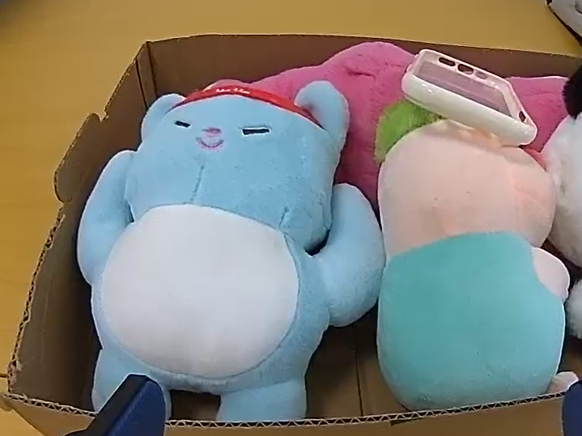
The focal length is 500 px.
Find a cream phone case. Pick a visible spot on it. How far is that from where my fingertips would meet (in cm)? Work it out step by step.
Where the fingertips would meet: at (362, 363), depth ≈ 13.1 cm
Cream phone case: at (472, 95), depth ≈ 24.0 cm
Forward = object depth − fingertip depth = 24.0 − 13.1 = 10.9 cm
Right of the fingertips ≈ 5.5 cm
Down from the fingertips ≈ -10.4 cm
Straight-line distance = √(forward² + right² + down²) = √(10.9² + 5.5² + (-10.4)²) = 16.0 cm
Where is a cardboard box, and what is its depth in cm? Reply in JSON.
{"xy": [111, 133], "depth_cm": 32.3}
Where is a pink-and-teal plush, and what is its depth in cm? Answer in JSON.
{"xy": [467, 277], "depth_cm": 22.2}
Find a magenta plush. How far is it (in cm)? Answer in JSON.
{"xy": [363, 83], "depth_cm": 31.6}
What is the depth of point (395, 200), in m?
0.25
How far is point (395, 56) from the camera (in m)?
0.35
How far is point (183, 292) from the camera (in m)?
0.21
